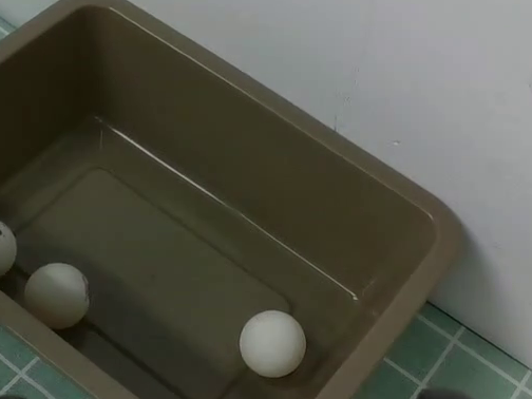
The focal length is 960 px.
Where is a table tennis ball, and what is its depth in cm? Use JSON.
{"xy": [270, 337], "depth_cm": 56.5}
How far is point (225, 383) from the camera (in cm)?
58.3
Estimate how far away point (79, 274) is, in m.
0.58
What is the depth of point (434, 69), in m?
0.51
